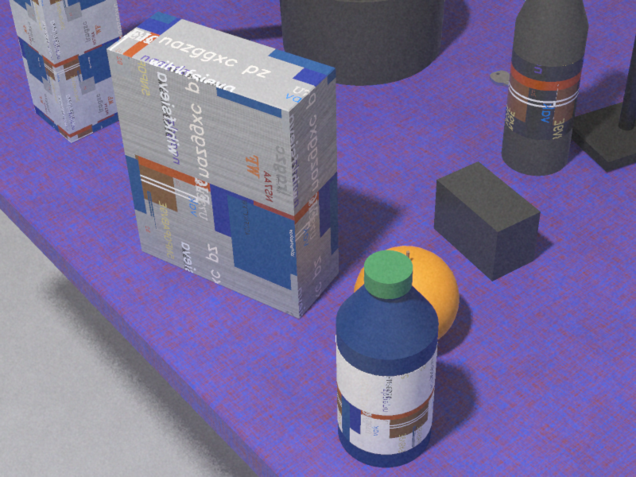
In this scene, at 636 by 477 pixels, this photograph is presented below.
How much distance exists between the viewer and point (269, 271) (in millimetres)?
853

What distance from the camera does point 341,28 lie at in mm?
1065

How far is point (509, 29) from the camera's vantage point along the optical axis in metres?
1.18

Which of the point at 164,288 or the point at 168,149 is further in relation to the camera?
the point at 164,288

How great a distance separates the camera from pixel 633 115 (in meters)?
1.01

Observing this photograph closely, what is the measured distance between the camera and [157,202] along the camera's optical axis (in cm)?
87.8

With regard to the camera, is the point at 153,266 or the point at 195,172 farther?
the point at 153,266

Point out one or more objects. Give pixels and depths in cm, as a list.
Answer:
- block [486,220]: 87.1 cm
- key [500,78]: 110.5 cm

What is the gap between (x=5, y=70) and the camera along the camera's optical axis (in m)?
1.14

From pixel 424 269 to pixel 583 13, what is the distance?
26.8 cm

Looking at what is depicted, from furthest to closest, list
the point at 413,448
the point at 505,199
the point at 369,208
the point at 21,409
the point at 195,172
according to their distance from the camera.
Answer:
the point at 21,409 > the point at 369,208 > the point at 505,199 > the point at 195,172 > the point at 413,448

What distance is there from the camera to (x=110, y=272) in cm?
91.5

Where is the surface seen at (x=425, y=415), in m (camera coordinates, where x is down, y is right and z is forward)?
(0.118, 0.072, 0.745)

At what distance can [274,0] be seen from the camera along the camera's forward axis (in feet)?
4.06

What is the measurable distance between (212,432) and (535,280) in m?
0.99

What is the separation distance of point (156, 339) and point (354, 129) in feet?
1.02

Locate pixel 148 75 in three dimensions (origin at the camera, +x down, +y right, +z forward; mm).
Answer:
(-116, -121, 794)

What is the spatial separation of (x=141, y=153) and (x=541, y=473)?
0.38 metres
